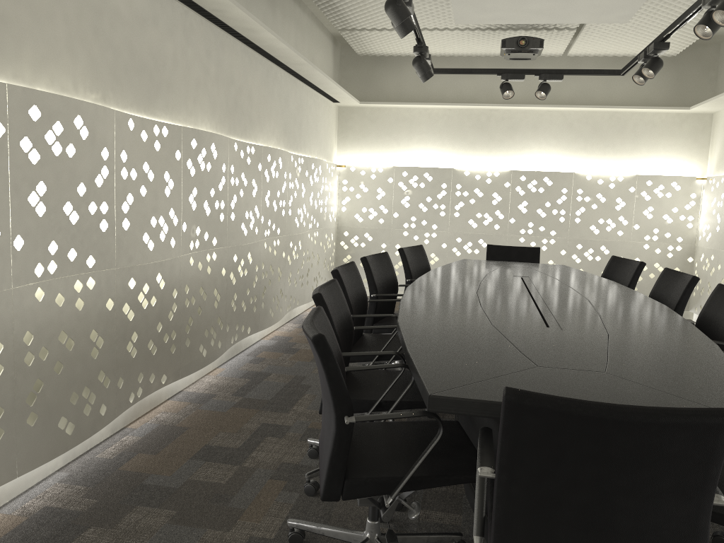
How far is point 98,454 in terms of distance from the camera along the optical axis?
8.49 feet

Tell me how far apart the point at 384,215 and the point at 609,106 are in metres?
2.42

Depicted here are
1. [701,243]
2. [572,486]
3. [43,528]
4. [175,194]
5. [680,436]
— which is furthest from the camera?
[701,243]

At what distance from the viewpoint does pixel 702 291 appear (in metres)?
5.85

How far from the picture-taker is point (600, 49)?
5675 millimetres

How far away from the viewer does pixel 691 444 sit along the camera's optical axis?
45.3 inches

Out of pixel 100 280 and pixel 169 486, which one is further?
pixel 100 280

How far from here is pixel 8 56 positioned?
6.71 feet

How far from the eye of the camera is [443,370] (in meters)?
1.67

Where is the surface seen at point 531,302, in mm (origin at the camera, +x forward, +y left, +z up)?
(2840, -767, -143)

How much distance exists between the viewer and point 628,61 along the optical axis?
613 cm

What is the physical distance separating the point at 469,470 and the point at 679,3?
398 cm

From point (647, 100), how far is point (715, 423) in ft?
19.0

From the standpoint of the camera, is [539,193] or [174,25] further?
[539,193]

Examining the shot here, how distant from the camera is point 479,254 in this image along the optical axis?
645cm

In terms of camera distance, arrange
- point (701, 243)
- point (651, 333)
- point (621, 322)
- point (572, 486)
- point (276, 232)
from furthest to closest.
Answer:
1. point (701, 243)
2. point (276, 232)
3. point (621, 322)
4. point (651, 333)
5. point (572, 486)

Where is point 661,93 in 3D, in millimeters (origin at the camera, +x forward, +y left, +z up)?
(6105, -2916, 1732)

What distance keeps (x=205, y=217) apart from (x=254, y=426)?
122cm

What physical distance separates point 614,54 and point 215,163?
4.17 m

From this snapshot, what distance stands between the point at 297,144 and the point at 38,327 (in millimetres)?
3407

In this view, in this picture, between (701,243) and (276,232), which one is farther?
(701,243)

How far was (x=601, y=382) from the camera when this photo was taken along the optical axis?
162cm

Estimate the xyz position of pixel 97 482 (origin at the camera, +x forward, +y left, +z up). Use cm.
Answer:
(234, 99, -79)
